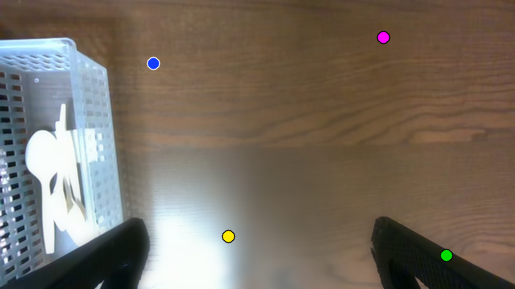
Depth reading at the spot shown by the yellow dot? 379 millimetres.
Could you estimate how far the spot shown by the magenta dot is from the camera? 373 millimetres.
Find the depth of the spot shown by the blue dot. 353 millimetres.
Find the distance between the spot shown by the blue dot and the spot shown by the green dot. 369 millimetres.
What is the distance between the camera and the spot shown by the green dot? 65 millimetres.
